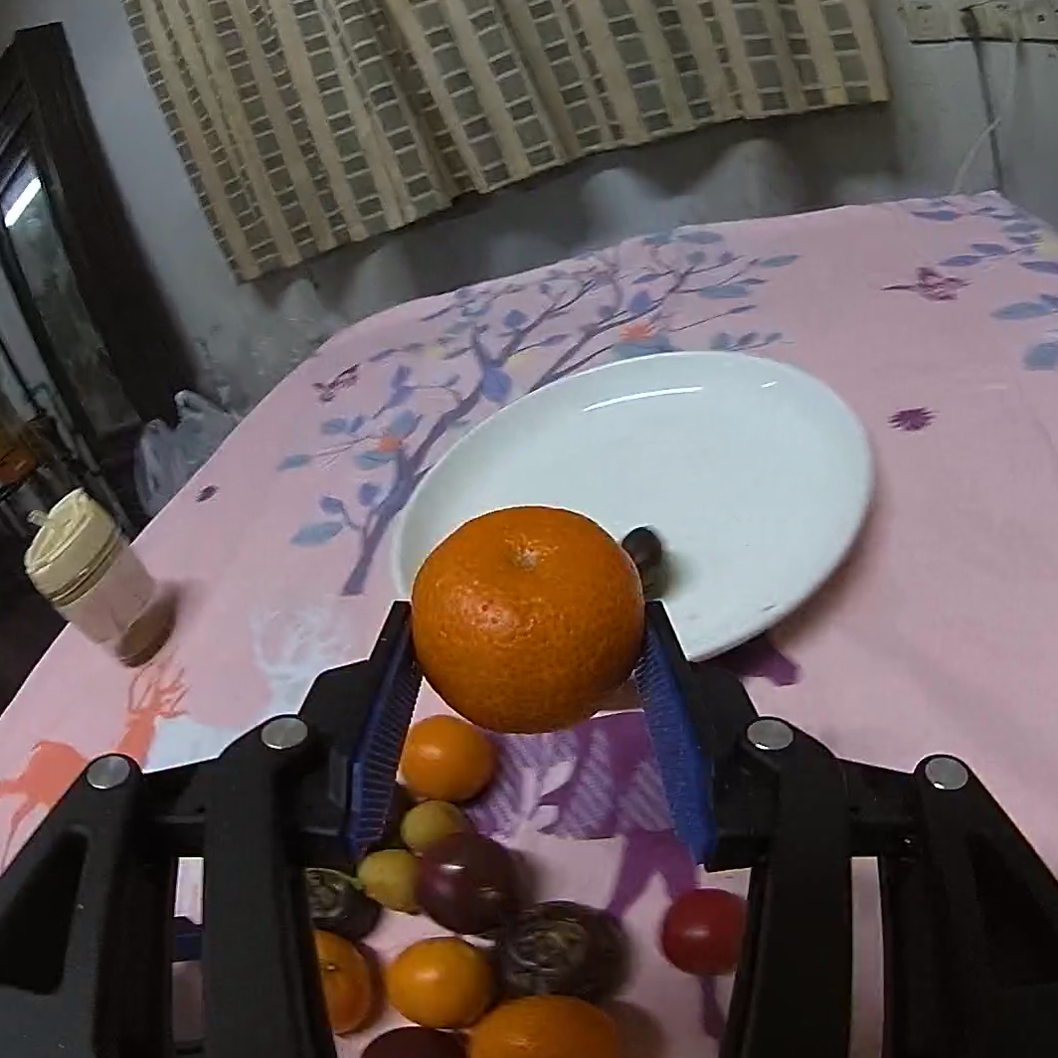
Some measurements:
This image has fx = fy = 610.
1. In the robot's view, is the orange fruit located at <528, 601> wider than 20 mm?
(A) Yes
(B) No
A
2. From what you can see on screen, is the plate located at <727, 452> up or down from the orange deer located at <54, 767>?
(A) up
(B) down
A
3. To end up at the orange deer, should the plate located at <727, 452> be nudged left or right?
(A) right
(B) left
B
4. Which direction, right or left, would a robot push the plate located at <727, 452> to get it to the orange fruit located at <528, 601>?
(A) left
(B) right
A
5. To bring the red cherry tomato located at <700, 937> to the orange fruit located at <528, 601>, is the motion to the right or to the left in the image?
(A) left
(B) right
A
